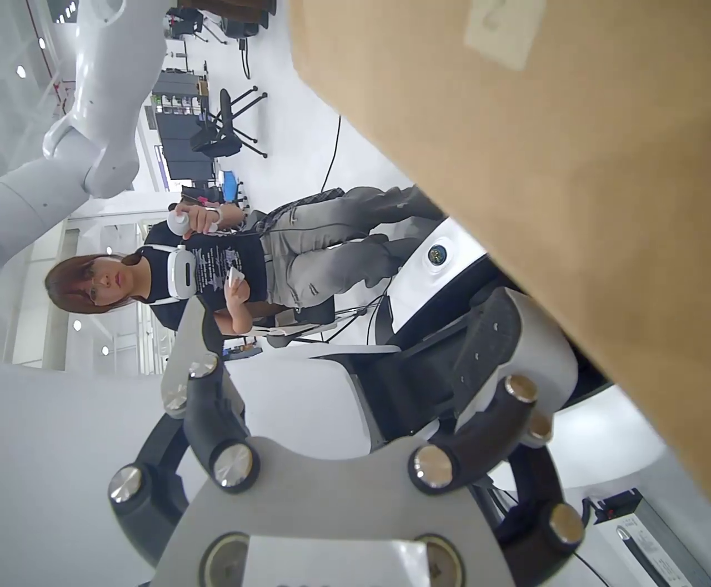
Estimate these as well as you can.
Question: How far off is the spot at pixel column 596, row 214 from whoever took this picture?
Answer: 6.7cm

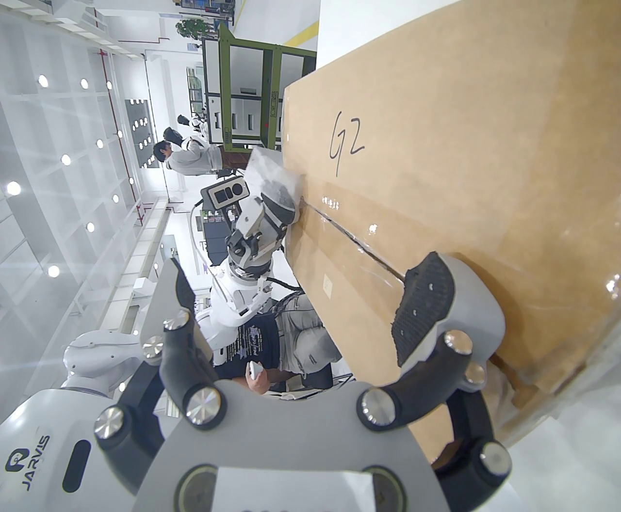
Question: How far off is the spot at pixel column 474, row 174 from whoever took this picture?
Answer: 7.9cm

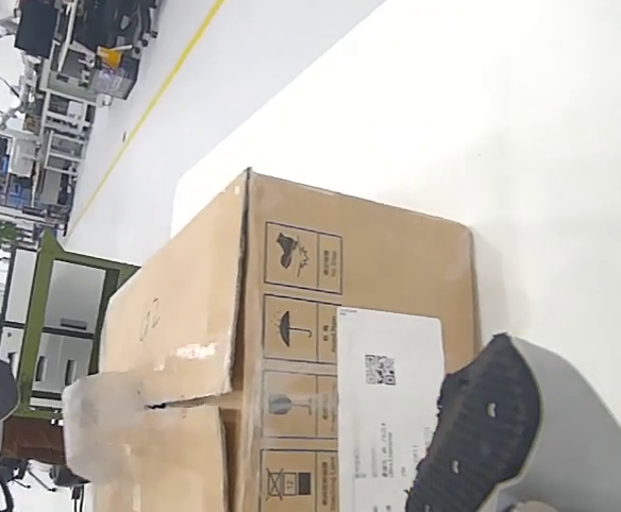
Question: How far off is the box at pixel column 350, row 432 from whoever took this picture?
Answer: 26.2cm

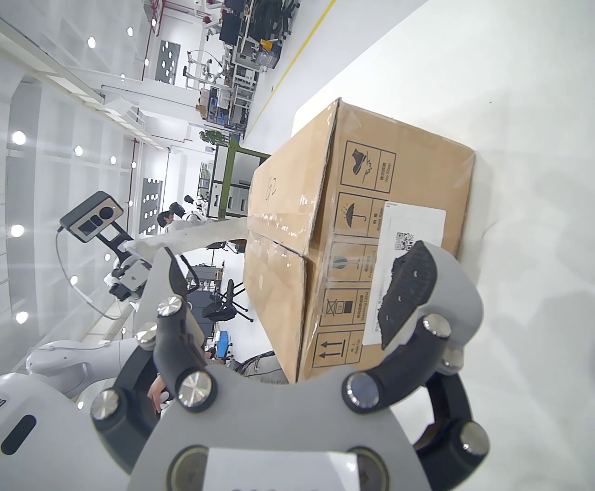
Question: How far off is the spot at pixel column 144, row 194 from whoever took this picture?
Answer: 598.2cm

